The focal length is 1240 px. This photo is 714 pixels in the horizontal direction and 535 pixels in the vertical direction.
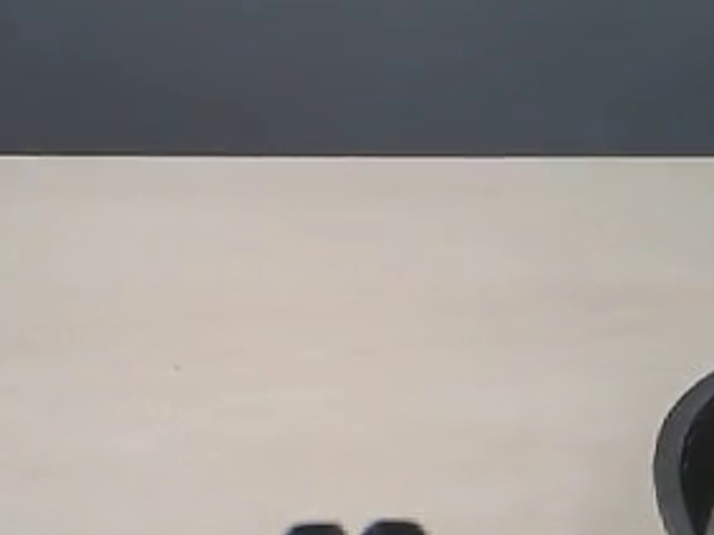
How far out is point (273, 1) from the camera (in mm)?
1011

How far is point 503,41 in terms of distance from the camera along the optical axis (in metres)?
1.053

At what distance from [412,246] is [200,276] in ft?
0.369

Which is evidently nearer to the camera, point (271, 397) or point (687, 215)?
point (271, 397)

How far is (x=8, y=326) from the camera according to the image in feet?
1.726

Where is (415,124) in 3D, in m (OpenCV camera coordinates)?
(0.050, -0.124, 1.080)

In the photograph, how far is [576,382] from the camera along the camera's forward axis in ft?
1.713

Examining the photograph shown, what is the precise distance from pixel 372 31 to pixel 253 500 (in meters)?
0.659

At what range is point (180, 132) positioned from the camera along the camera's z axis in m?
1.057

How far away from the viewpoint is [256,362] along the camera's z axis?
515 millimetres

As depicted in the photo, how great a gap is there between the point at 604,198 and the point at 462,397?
0.237 metres

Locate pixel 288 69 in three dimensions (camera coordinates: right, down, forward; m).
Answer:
(-0.057, -0.166, 1.040)

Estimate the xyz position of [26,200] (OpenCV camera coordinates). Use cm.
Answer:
(-17.0, -3.4, 63.6)

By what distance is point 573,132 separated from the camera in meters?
1.105

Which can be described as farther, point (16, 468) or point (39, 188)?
point (39, 188)

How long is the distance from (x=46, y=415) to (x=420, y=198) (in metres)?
0.274

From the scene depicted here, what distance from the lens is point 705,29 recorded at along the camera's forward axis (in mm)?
1073

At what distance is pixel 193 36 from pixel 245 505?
2.136ft

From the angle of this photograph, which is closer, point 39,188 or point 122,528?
point 122,528

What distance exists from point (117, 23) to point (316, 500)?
2.154 feet

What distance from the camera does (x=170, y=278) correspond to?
0.573 metres
